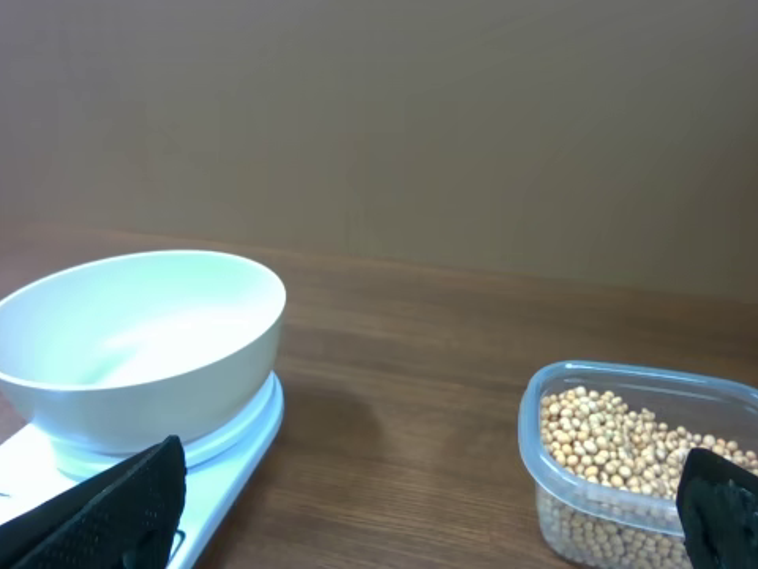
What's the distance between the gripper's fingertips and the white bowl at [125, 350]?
~34.9 cm
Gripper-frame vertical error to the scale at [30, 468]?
Down 14.8 cm
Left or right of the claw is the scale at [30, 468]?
Left
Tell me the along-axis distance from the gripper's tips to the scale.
~14.9 cm
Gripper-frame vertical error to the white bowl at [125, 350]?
Down 12.3 cm
